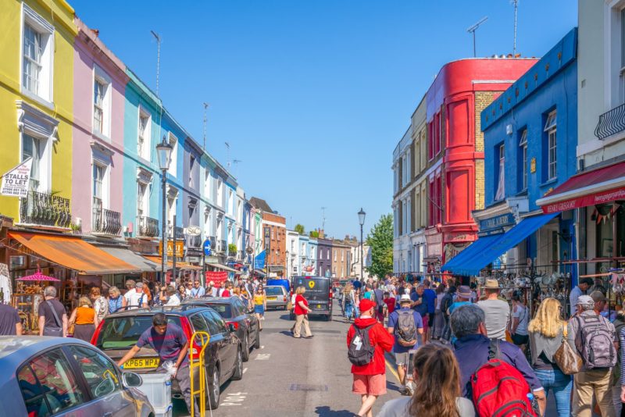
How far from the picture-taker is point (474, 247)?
754 inches

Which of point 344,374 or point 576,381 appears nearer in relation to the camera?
point 576,381

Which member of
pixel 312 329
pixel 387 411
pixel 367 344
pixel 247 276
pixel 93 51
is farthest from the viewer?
pixel 247 276

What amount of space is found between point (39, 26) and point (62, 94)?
2017mm

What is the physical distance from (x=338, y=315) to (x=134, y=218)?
43.9 ft

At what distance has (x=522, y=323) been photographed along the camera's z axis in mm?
10039

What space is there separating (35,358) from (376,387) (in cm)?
467

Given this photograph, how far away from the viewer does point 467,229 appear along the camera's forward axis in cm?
2767

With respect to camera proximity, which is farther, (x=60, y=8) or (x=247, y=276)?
(x=247, y=276)

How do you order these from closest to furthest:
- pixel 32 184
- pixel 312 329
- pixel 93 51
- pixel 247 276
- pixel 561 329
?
pixel 561 329 → pixel 32 184 → pixel 93 51 → pixel 312 329 → pixel 247 276

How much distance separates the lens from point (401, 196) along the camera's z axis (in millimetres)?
44469

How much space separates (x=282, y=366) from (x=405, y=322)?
4.43 metres

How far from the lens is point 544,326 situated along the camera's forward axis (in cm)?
695

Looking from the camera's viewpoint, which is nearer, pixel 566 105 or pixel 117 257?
pixel 566 105

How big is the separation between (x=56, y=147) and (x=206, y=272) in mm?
13869

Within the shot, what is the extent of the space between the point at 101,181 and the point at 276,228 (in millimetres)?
56766

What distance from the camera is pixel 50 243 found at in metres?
15.6

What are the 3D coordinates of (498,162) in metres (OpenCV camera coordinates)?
(5.95, -1.48, 20.80)

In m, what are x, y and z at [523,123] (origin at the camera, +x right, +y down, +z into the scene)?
(5.69, -2.28, 17.53)

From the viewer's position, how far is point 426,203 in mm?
34281

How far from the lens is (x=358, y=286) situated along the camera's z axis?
1184 inches

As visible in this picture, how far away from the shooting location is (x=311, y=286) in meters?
28.8

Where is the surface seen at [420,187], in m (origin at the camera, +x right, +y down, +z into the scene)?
(6.03, -1.20, 36.28)
